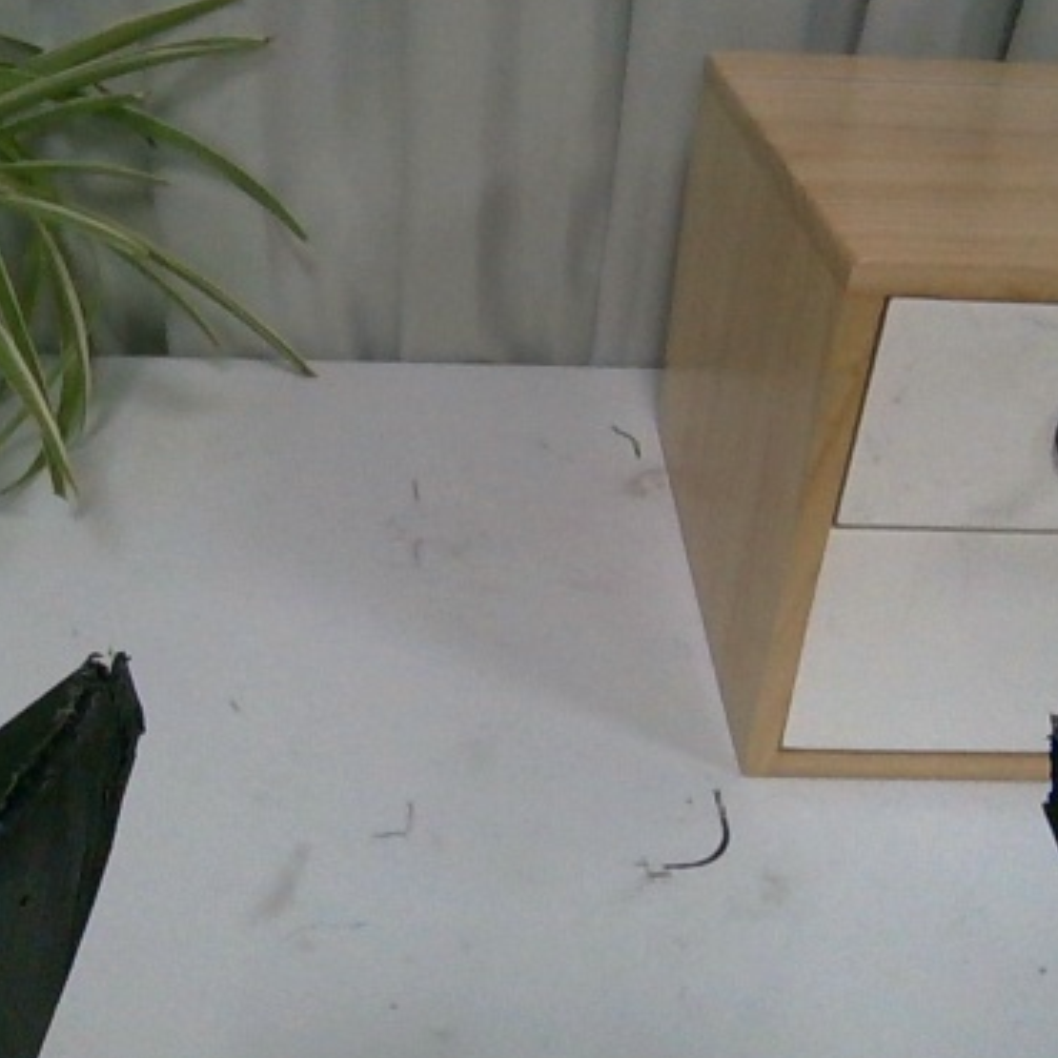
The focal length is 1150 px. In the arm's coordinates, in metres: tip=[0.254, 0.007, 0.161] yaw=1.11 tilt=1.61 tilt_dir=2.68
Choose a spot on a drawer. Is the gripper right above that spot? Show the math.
Drawer: at (976, 401)
Where the gripper would land: below the image
Offset right in the image ~ 0.145 m
Offset up in the image ~ 0.225 m
Image right, in the arm's axes = (cos(yaw), sin(yaw)) = (cos(1.11), sin(1.11)) = (0.445, 0.896)
Image up, in the arm's axes = (-sin(yaw), cos(yaw)) = (-0.896, 0.445)
Move = offset right * image right + offset up * image up = 0.145 * (0.445, 0.896) + 0.225 * (-0.896, 0.445) = (-0.137, 0.230) m
New position = tip + move = (0.254, 0.007) + (-0.137, 0.230) = (0.117, 0.237) m
Length of the move = sqrt((-0.137)**2 + 0.230**2) = 0.268 m
Lined up (within 0.02 m)? 0.268 >= 0.02, so no
